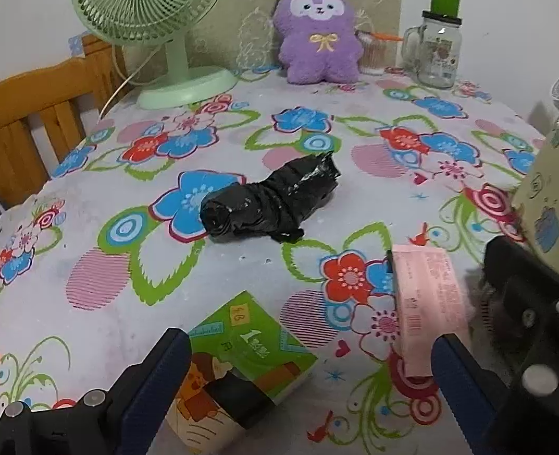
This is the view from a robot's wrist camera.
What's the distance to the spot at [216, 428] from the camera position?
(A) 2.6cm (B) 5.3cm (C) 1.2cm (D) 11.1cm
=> (D) 11.1cm
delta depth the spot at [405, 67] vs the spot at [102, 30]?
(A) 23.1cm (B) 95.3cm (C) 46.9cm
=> (A) 23.1cm
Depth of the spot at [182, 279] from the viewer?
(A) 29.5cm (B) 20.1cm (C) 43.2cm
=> (B) 20.1cm
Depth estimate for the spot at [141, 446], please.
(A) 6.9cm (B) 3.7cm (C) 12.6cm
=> (A) 6.9cm
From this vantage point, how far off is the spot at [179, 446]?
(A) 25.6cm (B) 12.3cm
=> (B) 12.3cm
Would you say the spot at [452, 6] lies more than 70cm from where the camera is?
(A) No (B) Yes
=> (A) No
